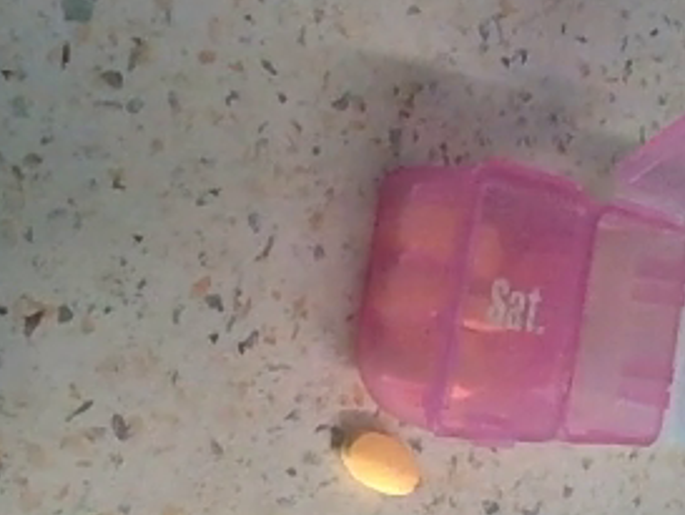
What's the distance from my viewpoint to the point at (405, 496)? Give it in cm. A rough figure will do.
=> 16 cm
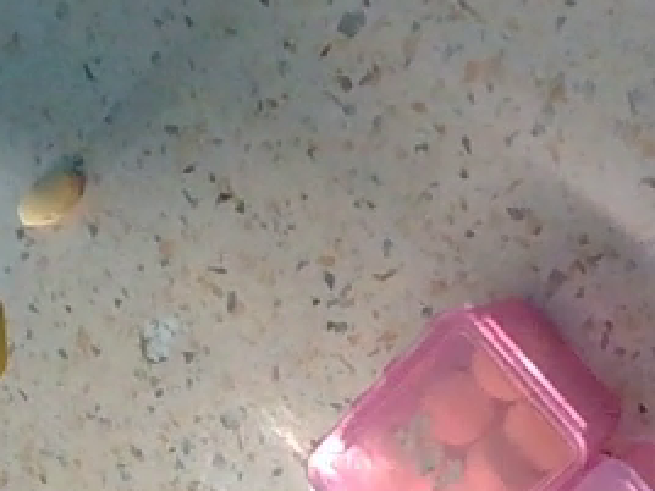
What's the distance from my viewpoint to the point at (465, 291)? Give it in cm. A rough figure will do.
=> 15 cm
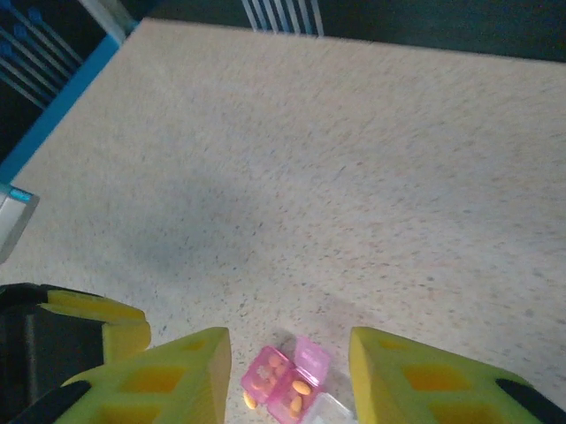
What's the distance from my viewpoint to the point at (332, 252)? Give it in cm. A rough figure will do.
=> 33 cm
